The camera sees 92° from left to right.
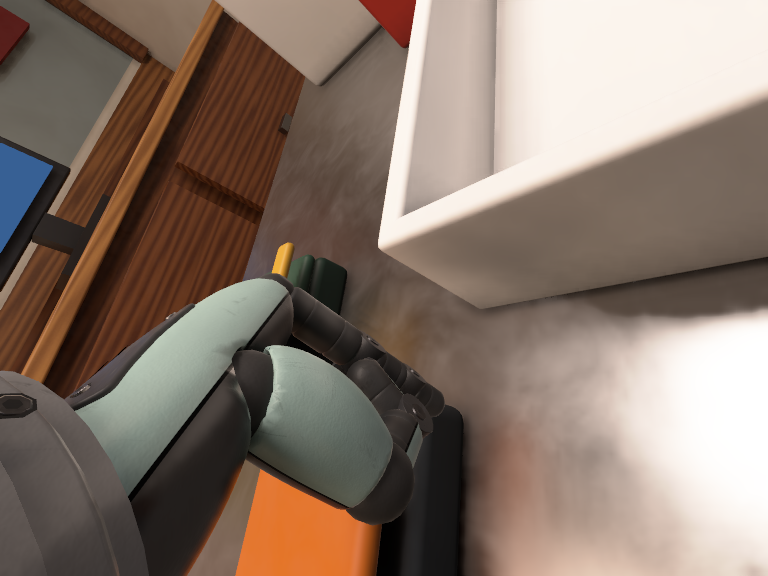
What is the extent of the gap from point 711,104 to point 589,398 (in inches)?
5.39

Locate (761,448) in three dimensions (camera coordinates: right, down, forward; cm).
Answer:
(14.2, 6.0, 14.0)

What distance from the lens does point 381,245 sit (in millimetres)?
194

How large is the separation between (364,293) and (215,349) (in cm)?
29.0

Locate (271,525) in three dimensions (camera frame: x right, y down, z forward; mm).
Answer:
(-68, 143, 225)

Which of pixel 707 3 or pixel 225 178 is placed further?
pixel 225 178

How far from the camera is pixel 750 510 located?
0.137m

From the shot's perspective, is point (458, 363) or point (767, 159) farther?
point (458, 363)

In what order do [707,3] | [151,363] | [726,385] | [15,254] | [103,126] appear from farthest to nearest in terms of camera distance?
[103,126] → [15,254] → [707,3] → [726,385] → [151,363]

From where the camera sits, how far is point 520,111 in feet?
0.925

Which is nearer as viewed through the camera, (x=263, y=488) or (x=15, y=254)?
(x=263, y=488)

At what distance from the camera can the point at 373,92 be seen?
525 mm

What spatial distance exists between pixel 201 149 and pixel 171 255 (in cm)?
50.3

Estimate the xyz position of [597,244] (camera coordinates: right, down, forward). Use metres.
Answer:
(0.094, -0.019, 0.165)

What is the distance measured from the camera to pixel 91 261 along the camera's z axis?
129.0cm

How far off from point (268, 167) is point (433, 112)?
1.772 m

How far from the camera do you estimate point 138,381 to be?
60mm

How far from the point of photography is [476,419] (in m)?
0.228

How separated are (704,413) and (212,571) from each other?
0.442 metres

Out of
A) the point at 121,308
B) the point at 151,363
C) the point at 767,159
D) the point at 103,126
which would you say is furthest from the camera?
the point at 103,126

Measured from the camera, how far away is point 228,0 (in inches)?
22.92

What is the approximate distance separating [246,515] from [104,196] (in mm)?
1637

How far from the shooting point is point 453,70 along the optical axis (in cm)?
26.6
